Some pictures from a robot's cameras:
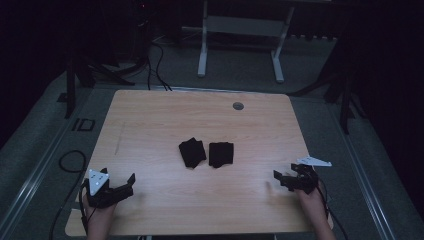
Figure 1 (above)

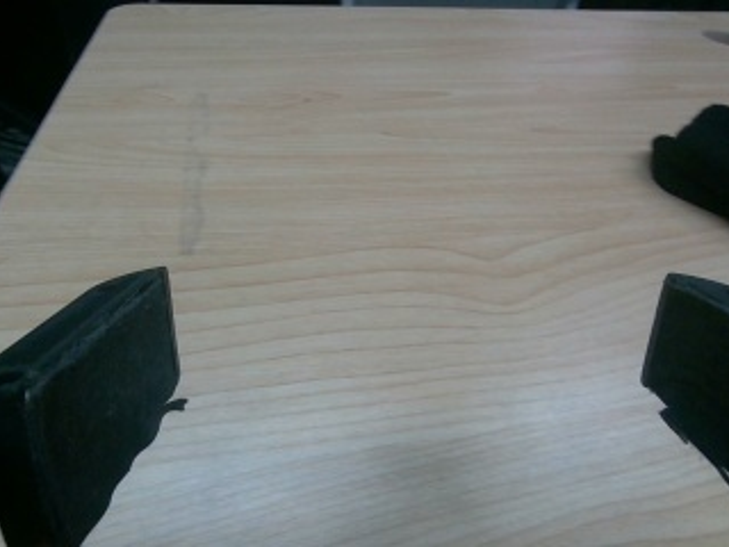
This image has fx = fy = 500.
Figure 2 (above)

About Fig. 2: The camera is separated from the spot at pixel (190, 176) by 23.4 cm.
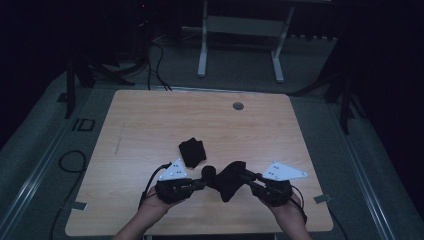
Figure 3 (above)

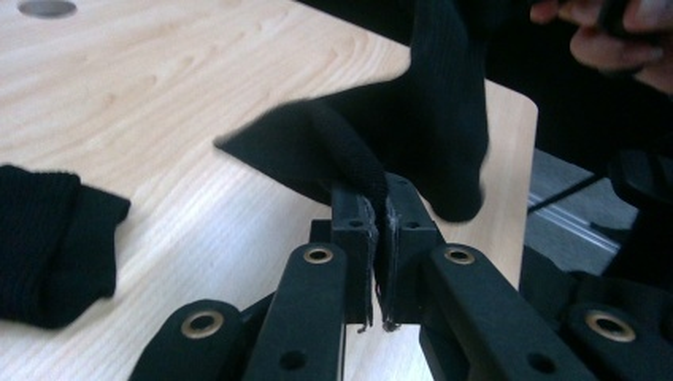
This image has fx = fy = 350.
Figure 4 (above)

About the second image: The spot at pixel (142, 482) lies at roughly 12.8 cm from the camera.
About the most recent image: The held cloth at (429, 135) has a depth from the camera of 14.7 cm.
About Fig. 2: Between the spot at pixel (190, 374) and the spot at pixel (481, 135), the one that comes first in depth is the spot at pixel (190, 374).
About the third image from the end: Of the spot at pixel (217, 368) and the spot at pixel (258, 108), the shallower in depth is the spot at pixel (217, 368).
